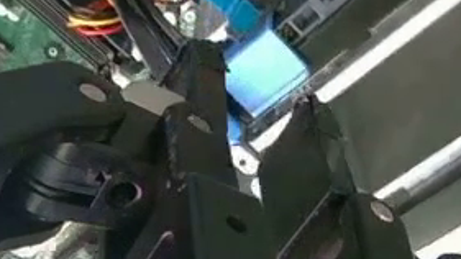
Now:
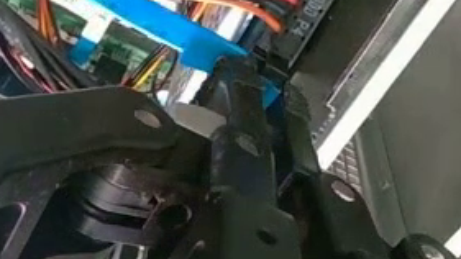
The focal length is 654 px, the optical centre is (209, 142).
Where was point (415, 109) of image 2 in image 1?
[382, 85]
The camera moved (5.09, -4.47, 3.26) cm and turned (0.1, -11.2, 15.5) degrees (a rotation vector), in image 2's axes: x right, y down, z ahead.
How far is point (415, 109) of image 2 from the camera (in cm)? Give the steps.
In image 1: (382, 85)
Lens distortion: small
With the camera's turn undone = (382, 85) rotated by (-0.1, 11.2, -15.5) degrees = (503, 17)
Shift in y = 17 - 109 = -92 px
Pixels from centre = 17 - 142 = -125 px
Depth = (focal length * move down - pixels from centre * move ahead) / shift = (654 * (-4.47) - (-125) * 3.26) / (-92) = (-2923.38 - (-407.5)) / (-92) = -2515.88 / (-92) = 27.3 cm
